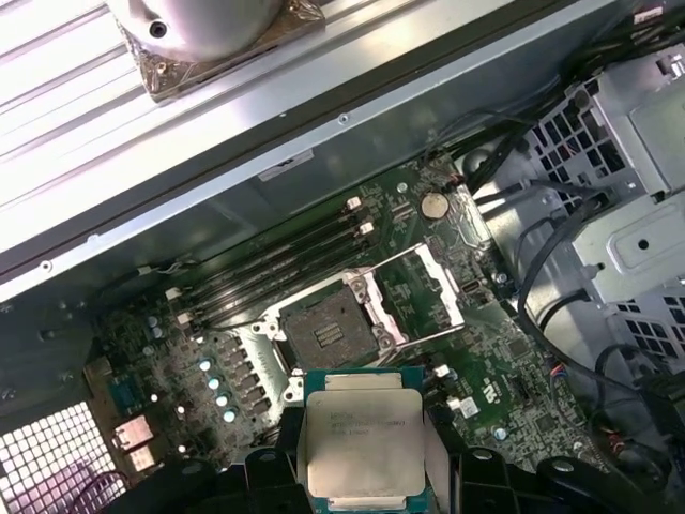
The camera is separated from pixel (x=193, y=31) by 32.2 cm.
Pixel (x=324, y=299) is farther from the camera than pixel (x=57, y=250) by 14.1 cm.
For pixel (x=566, y=403) versus pixel (x=335, y=104), closer to the camera is pixel (x=335, y=104).
From where the picture was taken, pixel (x=569, y=384) is about 31.4 cm away.
In camera coordinates, pixel (x=592, y=183) has a depth of 28.3 cm.
A straight line from pixel (x=569, y=384) to pixel (x=335, y=104) would be 27.1 cm long.
The vector from pixel (x=57, y=250) to pixel (x=193, y=31) has a length of 22.5 cm.
Pixel (x=566, y=403) and pixel (x=324, y=299) sit about 19.5 cm from each other.
